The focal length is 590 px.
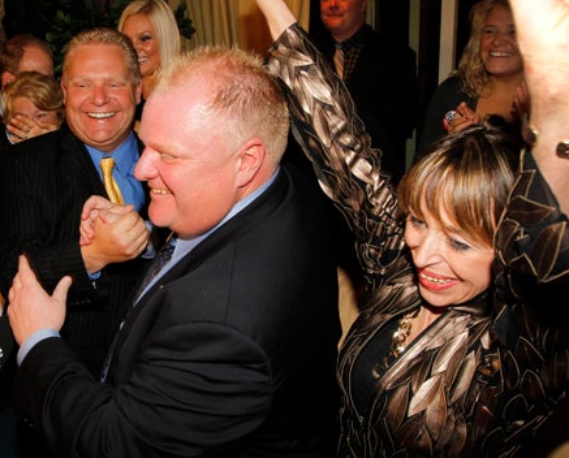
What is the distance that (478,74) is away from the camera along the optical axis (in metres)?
2.78

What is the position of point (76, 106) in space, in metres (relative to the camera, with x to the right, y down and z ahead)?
(-0.72, -0.43, 2.01)

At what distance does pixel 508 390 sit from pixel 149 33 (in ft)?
8.46

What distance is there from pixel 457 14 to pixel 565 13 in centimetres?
338

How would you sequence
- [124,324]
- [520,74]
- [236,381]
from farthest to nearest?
[520,74] → [124,324] → [236,381]

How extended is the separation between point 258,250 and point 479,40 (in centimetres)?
207

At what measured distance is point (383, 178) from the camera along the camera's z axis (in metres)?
1.55

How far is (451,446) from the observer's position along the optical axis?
4.03ft

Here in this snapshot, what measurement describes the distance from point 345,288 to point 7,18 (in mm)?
2676

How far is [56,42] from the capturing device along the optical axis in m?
3.64

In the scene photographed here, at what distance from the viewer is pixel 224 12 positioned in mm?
4593

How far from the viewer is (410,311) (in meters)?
1.40

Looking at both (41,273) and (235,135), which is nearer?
(235,135)

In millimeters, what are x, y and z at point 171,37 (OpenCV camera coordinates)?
(-611, -1036, 3126)

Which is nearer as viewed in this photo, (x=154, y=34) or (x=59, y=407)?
(x=59, y=407)

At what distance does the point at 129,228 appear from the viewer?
1.59 meters

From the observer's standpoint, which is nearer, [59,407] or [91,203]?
[59,407]

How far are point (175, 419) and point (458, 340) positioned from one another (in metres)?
0.60

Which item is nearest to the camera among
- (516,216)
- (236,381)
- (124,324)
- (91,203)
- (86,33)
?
(516,216)

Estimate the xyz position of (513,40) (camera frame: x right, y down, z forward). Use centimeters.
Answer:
(101, -83, 259)

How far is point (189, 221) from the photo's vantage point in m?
1.33

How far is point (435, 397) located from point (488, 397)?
11 cm

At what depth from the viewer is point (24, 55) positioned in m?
2.74
